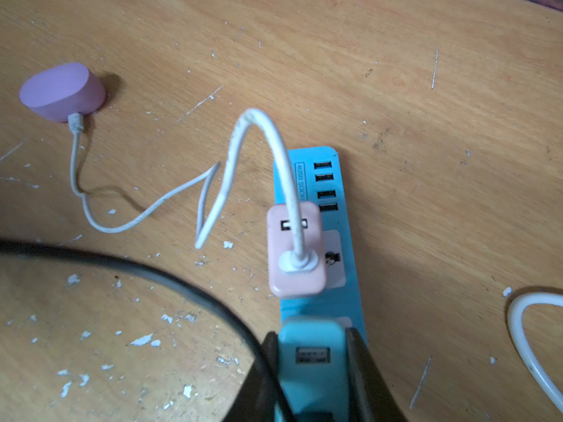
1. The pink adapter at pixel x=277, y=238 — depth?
The pink adapter at pixel x=277, y=238 sits about 10.4 centimeters away.
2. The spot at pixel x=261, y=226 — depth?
The spot at pixel x=261, y=226 sits about 19.2 centimeters away.
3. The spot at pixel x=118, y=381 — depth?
The spot at pixel x=118, y=381 sits about 17.0 centimeters away.
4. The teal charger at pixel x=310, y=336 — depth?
The teal charger at pixel x=310, y=336 sits about 7.8 centimeters away.
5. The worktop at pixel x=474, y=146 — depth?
The worktop at pixel x=474, y=146 sits about 19.5 centimeters away.
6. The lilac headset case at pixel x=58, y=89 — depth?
The lilac headset case at pixel x=58, y=89 sits about 23.1 centimeters away.
